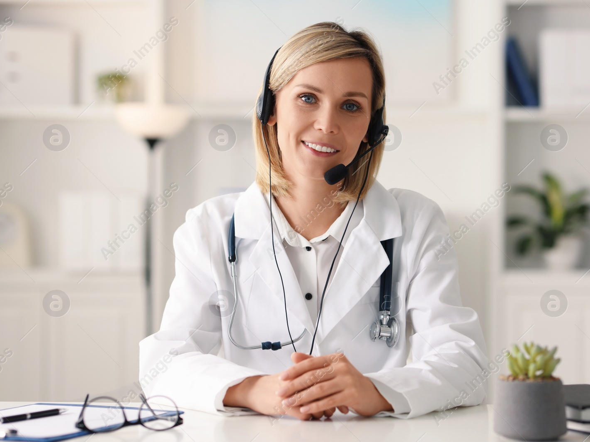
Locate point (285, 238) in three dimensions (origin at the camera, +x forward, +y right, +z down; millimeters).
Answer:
(1573, -24, 46)

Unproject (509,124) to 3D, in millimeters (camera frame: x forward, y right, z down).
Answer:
(2890, 1047, -474)

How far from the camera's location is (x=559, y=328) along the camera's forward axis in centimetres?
262

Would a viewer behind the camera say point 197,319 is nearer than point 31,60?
Yes

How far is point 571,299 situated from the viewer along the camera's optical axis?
2.61m

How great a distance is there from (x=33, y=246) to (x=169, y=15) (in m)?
1.32

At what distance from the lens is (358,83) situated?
153 centimetres

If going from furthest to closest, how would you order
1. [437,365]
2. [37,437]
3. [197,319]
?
[197,319]
[437,365]
[37,437]

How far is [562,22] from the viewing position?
9.37 ft

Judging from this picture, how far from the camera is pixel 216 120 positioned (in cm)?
294

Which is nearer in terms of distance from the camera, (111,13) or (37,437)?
(37,437)

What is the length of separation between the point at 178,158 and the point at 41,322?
99cm

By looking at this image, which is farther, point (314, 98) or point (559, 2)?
point (559, 2)

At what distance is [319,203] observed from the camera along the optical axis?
5.42 feet

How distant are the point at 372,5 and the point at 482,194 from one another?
1058mm

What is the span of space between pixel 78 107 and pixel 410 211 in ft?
6.16

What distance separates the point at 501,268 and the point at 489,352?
383mm

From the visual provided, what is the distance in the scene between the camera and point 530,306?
8.62ft

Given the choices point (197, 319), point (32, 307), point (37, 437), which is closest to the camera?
point (37, 437)

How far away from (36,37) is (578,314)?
2.81 m

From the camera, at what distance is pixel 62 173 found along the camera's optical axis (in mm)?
3008

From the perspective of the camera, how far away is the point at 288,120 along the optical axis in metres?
1.55

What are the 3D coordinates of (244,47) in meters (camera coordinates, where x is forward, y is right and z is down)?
(2.91, -0.24, -0.85)
